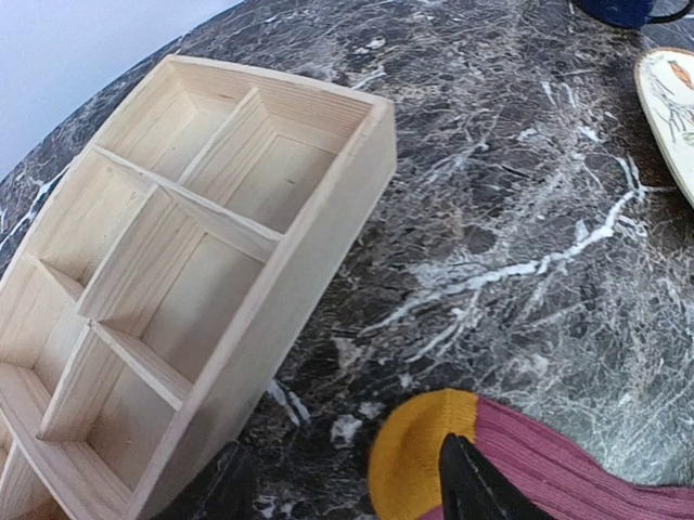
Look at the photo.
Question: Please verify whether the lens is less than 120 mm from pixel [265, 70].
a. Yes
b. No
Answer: b

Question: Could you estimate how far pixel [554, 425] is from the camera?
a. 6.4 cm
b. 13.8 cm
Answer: b

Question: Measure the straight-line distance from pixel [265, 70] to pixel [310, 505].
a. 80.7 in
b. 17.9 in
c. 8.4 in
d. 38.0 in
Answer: c

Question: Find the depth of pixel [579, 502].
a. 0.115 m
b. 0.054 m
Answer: a

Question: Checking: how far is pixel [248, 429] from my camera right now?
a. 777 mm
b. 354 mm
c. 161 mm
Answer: c

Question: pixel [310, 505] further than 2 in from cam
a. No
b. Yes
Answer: b

